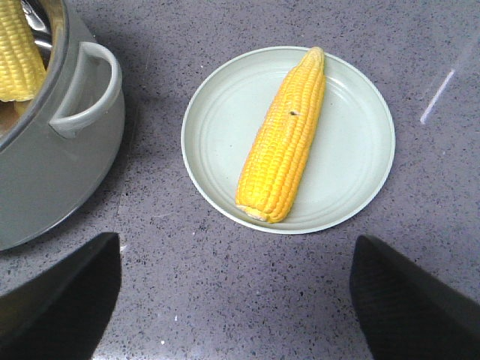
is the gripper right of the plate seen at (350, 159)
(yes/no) no
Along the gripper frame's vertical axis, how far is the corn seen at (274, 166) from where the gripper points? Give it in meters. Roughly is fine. 0.04 down
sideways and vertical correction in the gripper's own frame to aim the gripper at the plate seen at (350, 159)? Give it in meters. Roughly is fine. 0.11 right and 0.05 down
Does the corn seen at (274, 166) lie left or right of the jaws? right
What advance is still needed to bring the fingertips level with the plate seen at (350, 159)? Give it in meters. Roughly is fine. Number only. 0.23
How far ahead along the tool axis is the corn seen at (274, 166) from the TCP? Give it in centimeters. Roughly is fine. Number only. 19
